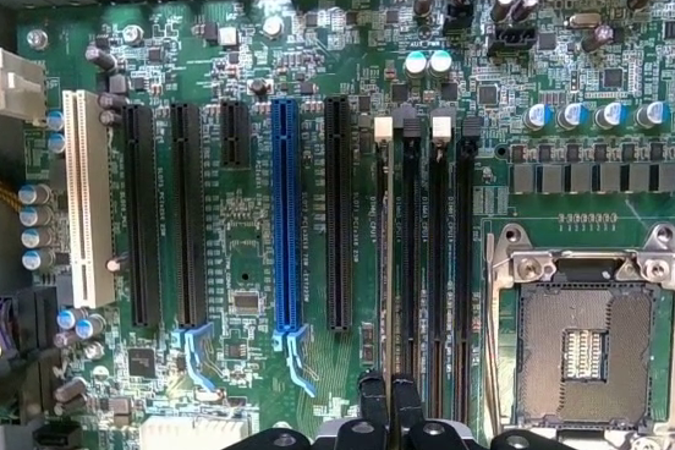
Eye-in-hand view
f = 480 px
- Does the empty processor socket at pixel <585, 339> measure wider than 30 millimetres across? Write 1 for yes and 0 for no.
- 1
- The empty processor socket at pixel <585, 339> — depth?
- 18.6 centimetres
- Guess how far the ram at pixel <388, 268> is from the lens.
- 18.7 centimetres
